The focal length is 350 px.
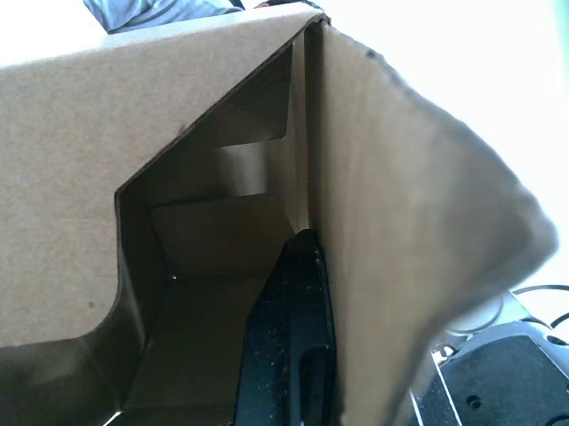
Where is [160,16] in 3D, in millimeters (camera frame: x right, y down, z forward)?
(-309, -486, 855)

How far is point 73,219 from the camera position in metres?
0.055

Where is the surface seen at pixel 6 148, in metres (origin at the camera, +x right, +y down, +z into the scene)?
(-0.044, -0.010, 0.054)

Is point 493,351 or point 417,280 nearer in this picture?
point 417,280

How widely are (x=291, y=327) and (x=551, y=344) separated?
0.264 metres

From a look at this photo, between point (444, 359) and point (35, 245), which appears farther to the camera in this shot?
point (444, 359)

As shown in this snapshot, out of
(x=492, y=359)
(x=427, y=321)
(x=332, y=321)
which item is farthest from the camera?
(x=492, y=359)

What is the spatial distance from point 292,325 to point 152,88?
4.5 centimetres

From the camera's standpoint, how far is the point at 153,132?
0.053m

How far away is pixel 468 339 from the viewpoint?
26.9 centimetres

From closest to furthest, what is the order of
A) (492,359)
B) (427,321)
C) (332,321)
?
(427,321), (332,321), (492,359)

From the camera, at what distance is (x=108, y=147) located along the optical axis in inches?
2.09

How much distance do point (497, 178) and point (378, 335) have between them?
2.9 cm

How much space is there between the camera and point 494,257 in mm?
35

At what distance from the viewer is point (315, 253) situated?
78 millimetres

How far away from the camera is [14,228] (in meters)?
0.056

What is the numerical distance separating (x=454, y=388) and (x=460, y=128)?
261 mm

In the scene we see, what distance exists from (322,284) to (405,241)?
27 mm

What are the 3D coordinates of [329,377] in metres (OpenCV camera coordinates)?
(0.008, 0.029, 0.061)

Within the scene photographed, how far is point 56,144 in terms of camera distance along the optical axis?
0.174ft

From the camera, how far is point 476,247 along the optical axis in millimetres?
36

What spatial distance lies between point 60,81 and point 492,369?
292 mm

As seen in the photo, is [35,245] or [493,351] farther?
[493,351]
